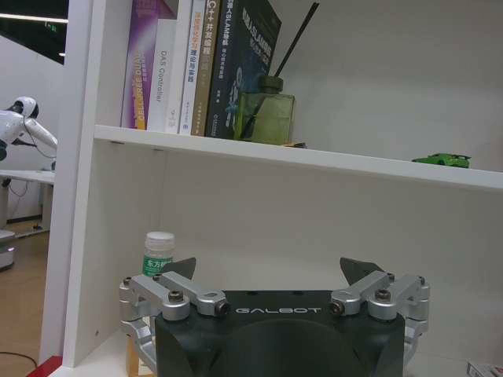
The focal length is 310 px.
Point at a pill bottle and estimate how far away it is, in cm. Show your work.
Location: (158, 253)
Edges: (144, 253), (172, 255)
Size in the image = √((172 − 144)² + (255 − 253)²) = 28 px
True size ≈ 3.8 cm
Depth = focal length × true size ÷ size in the image = 310 × 3.8 ÷ 28 = 42.1 cm
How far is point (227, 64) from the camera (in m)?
0.434
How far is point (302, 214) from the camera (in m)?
0.613
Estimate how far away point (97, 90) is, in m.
0.409
